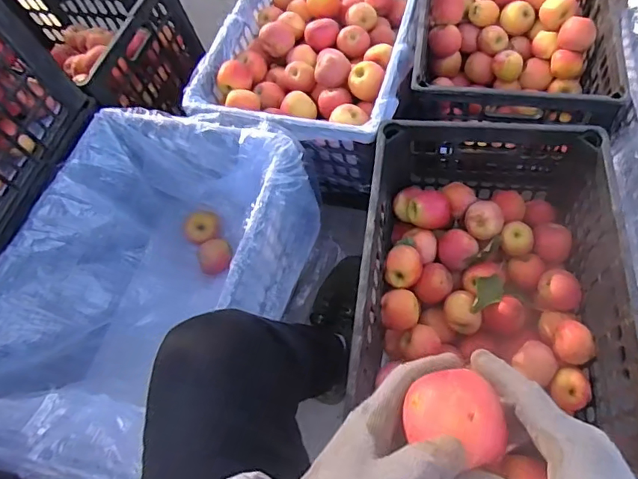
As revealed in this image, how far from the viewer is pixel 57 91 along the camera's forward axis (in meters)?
0.823

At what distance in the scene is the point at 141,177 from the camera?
2.936 ft

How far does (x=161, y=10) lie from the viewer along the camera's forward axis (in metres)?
1.044

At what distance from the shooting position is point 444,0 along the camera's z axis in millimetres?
912

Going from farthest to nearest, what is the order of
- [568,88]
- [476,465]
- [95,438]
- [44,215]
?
1. [568,88]
2. [44,215]
3. [95,438]
4. [476,465]

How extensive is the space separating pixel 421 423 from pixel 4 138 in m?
0.735

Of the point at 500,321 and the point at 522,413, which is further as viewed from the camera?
the point at 500,321

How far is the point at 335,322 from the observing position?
2.676 ft

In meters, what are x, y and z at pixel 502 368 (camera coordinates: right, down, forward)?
(0.123, 0.084, 0.316)

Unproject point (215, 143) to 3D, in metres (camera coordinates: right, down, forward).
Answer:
(-0.170, -0.168, 0.818)

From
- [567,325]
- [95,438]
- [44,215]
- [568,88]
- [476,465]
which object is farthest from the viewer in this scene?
[568,88]

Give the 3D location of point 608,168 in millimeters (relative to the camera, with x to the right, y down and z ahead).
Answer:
(412, -101, 624)

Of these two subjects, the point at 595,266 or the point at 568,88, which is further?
the point at 568,88

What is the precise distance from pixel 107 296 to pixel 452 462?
690mm

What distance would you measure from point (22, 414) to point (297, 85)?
62.0 cm

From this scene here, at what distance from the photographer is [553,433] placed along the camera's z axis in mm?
282

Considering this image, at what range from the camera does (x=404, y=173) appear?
0.844m

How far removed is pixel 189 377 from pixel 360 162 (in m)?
0.509

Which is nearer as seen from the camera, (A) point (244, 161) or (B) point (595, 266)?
(B) point (595, 266)

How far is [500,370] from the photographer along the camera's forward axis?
0.315m

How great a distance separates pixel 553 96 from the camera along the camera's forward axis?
69.5 cm

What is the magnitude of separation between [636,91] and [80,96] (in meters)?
0.979

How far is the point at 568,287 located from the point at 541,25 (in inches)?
21.66
